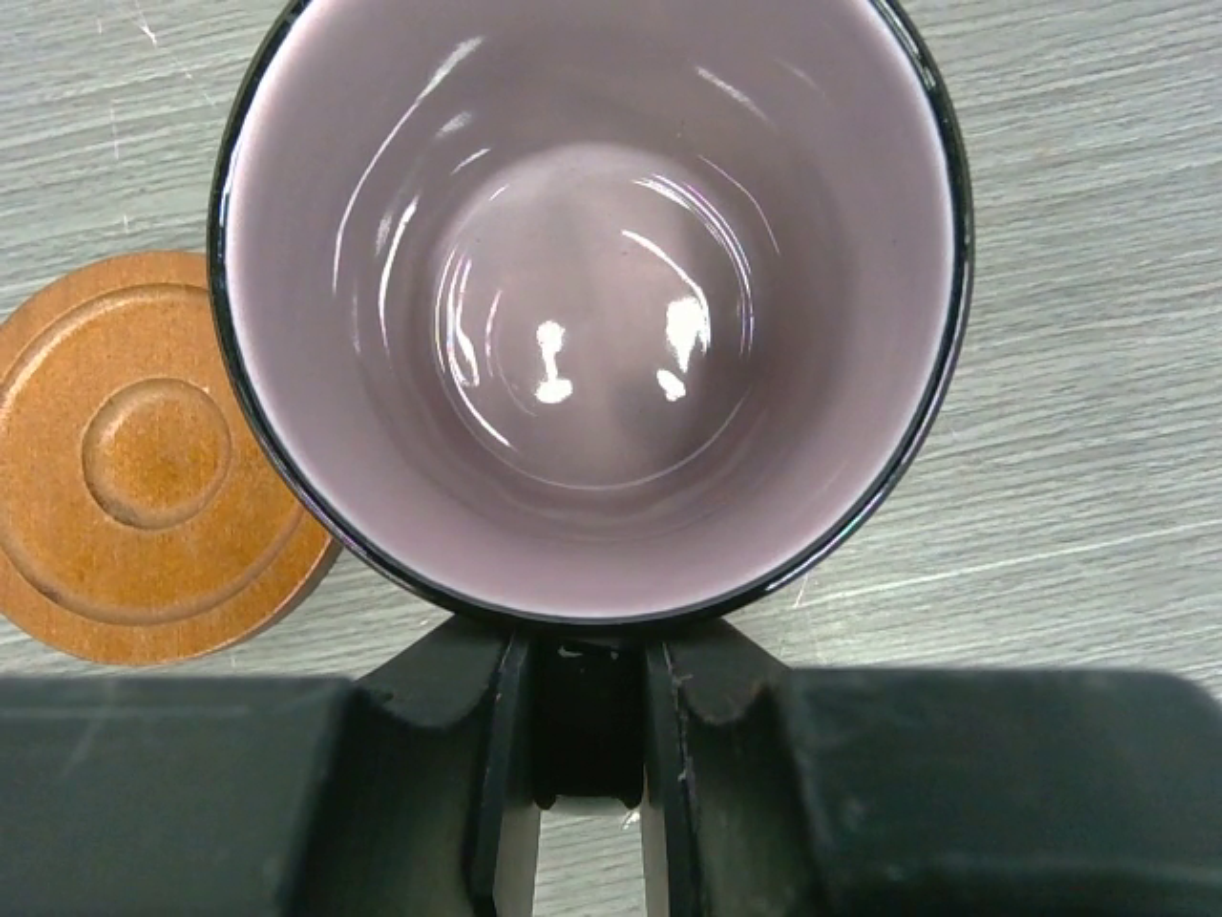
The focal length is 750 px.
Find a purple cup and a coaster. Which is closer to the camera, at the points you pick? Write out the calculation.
Purple cup: pixel (592, 287), depth ≈ 14.3 cm
Coaster: pixel (155, 539), depth ≈ 19.4 cm
Depths: 14.3 < 19.4
Answer: purple cup
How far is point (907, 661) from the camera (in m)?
0.193
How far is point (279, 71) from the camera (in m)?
0.088
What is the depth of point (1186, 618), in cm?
19.2
